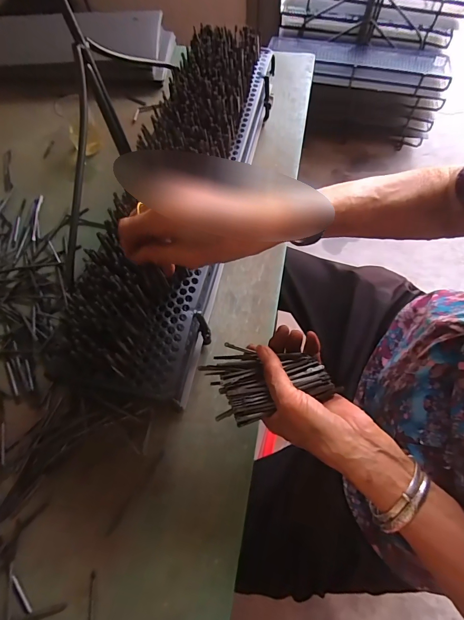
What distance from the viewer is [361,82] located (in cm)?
120.9

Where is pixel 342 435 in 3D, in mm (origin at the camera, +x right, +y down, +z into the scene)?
(90, 102, 276)

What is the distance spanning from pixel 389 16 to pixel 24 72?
1264 millimetres

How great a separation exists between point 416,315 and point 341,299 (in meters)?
0.107

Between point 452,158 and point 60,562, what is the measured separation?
1.857 meters

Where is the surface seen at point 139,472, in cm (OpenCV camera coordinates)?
(-10.4, 18.3, 38.3)

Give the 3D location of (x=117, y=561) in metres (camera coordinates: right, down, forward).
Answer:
(-0.117, 0.257, 0.348)

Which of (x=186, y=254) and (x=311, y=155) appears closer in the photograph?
(x=186, y=254)

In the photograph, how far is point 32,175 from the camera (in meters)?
0.596

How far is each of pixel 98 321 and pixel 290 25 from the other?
1.504 metres

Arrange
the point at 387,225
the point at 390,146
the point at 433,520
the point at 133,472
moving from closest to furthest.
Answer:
the point at 433,520
the point at 387,225
the point at 133,472
the point at 390,146

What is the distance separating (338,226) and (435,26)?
57.33 inches

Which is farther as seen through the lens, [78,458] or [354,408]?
[78,458]

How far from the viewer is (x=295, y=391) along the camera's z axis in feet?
0.984

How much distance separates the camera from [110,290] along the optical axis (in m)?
0.359

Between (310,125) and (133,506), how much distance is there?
1.486 meters

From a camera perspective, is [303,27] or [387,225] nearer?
[387,225]

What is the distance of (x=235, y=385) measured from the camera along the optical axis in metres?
0.325

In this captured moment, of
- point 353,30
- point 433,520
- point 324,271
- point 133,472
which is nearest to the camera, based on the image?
point 433,520

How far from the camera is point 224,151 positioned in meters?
0.466

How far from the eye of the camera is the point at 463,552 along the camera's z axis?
0.249 metres

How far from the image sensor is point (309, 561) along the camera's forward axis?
401mm

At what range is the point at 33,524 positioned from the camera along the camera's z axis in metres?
0.361
